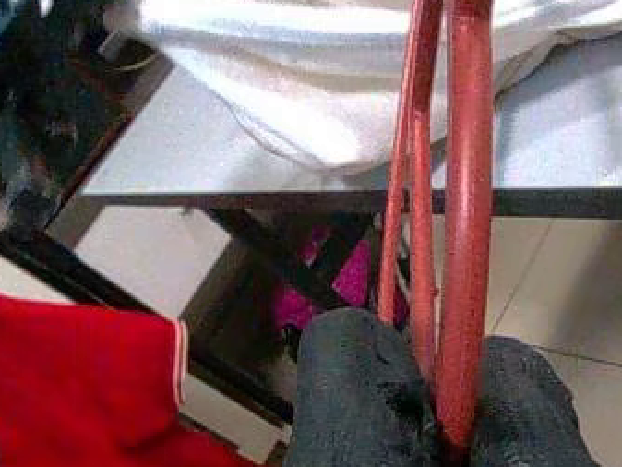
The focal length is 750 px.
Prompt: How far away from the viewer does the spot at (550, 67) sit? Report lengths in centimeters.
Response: 29 cm.

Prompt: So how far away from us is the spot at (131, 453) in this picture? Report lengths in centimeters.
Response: 67 cm.

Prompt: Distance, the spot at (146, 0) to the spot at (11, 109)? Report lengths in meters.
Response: 0.06 m.

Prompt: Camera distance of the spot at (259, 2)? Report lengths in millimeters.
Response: 258 mm.

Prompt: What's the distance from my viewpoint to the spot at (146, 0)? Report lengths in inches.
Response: 10 in.

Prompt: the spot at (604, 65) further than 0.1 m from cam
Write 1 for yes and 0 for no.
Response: 1

